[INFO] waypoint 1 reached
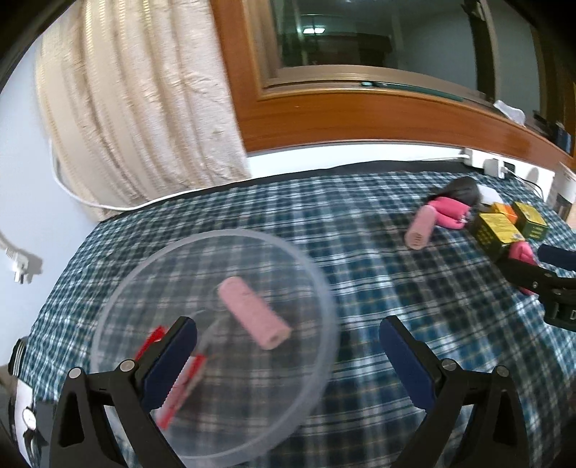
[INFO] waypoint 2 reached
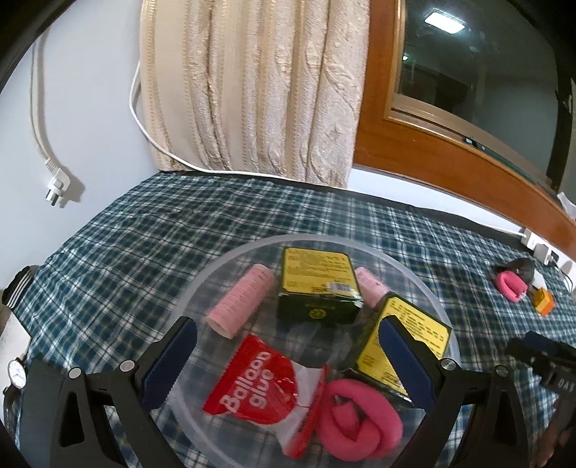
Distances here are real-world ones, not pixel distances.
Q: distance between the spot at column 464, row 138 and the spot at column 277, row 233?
Roughly 47.9 cm in a straight line.
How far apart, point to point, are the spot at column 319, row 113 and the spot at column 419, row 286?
I get 30.1 cm.
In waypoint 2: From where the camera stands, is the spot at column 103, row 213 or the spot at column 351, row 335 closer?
The spot at column 351, row 335, it seems.
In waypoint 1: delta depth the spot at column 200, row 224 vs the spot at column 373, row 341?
Close to 16.9 cm.
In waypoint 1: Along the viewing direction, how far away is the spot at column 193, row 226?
I'd say 32.9 cm.
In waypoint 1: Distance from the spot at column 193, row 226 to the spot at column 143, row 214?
17.6 cm
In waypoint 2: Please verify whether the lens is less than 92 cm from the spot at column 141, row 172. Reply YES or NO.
YES
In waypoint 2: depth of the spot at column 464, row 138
The depth is 33.7 cm.
